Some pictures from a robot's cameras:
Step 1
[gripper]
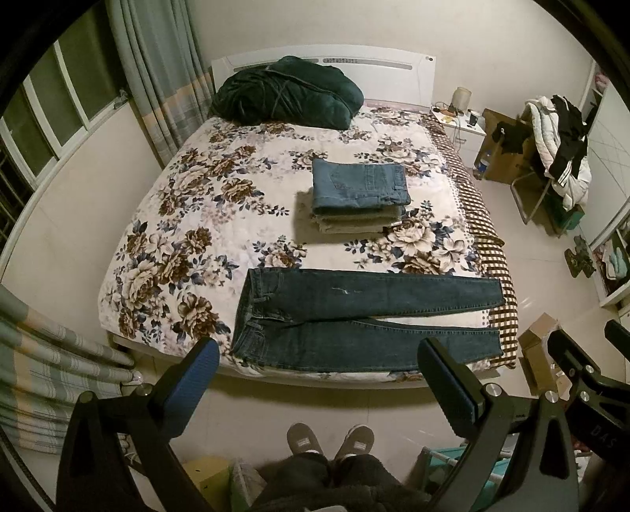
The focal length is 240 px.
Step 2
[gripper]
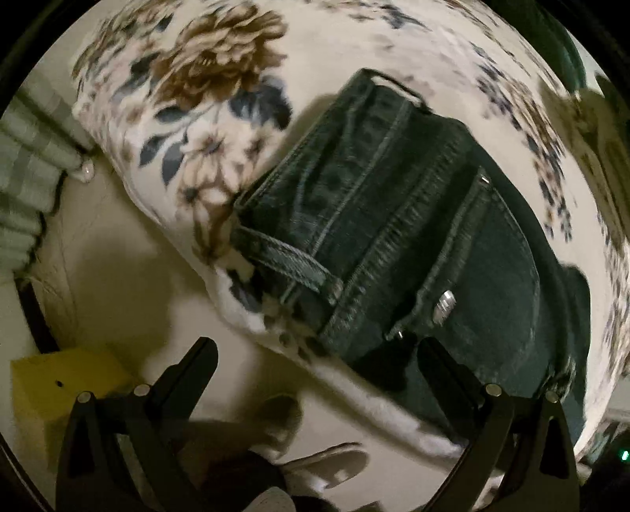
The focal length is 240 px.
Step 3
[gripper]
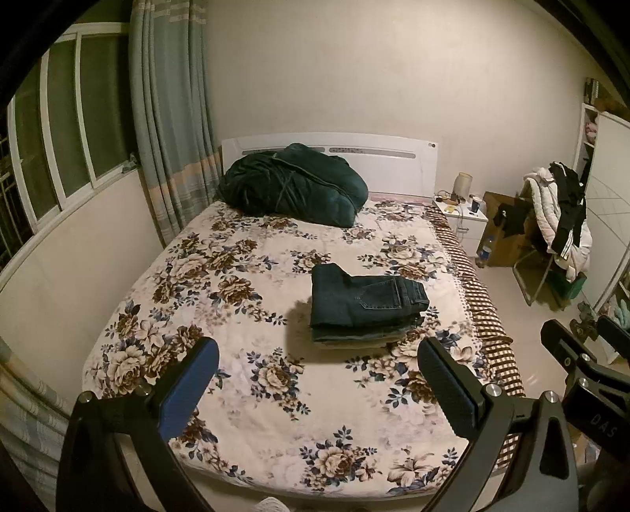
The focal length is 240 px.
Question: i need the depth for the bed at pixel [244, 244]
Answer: about 1.217 m

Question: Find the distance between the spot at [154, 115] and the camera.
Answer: about 0.999 m

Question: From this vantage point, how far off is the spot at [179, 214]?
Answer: about 1.483 m

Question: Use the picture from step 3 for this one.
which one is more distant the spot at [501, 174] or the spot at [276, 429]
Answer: the spot at [501, 174]

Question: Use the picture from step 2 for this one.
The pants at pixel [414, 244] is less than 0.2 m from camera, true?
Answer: yes

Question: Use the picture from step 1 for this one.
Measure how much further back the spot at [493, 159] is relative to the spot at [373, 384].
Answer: about 0.808 m

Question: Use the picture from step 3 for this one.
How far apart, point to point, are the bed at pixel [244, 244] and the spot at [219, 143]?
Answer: about 1.212 m

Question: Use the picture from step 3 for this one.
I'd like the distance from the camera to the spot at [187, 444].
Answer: about 0.504 m

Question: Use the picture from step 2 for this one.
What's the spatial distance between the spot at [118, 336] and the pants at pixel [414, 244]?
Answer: about 0.784 m

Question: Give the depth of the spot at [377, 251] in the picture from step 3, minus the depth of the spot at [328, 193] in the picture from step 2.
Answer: 1.085 m

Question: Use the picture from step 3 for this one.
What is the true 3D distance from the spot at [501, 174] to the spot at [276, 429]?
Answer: about 2.480 m

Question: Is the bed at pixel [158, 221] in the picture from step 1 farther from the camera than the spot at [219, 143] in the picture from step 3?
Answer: no

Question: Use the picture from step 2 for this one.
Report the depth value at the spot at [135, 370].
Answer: about 0.510 m

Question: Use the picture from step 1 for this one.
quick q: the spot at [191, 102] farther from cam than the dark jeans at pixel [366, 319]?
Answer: yes

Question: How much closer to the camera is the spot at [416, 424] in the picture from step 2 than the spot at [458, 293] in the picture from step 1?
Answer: 0.557 m

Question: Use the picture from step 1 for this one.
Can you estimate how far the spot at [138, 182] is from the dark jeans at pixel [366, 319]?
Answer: about 1.551 m

